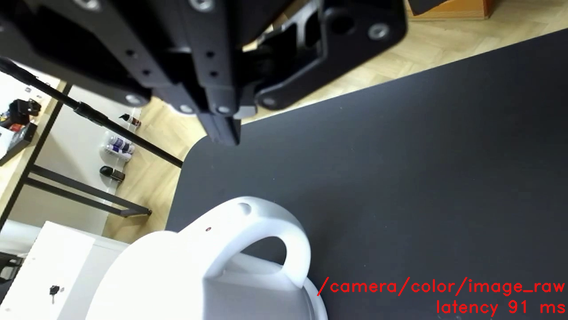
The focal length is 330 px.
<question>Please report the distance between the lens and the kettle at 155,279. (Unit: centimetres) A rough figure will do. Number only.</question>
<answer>23</answer>
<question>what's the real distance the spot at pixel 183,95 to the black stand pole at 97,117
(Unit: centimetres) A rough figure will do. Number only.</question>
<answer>93</answer>
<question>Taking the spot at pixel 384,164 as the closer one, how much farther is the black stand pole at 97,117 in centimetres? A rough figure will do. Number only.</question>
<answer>53</answer>
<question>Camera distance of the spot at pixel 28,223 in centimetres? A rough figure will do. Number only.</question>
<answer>180</answer>
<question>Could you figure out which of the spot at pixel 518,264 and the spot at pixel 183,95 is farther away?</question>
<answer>spot at pixel 518,264</answer>
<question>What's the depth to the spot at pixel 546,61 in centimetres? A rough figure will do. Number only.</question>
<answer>33</answer>
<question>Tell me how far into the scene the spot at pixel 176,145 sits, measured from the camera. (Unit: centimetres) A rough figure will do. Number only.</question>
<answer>213</answer>
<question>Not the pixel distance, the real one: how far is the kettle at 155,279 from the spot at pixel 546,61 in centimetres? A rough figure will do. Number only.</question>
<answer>41</answer>
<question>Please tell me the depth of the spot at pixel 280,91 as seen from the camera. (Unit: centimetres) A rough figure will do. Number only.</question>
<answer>11</answer>
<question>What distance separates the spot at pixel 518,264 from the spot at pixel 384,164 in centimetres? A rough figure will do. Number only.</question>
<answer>15</answer>
